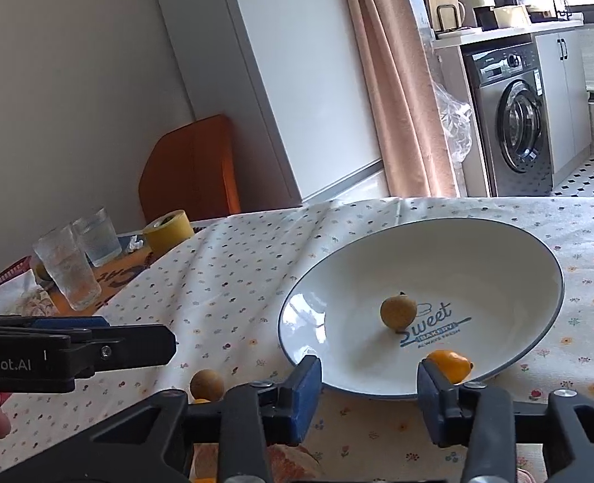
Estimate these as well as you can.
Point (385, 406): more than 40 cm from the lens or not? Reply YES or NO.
NO
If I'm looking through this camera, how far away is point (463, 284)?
About 31.5 cm.
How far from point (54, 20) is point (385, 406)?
I'd say 156.0 cm.
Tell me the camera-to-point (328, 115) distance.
Looks like 117.1 cm.
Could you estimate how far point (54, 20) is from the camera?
Estimated at 112.7 cm.
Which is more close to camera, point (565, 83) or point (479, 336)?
Point (479, 336) is nearer the lens.
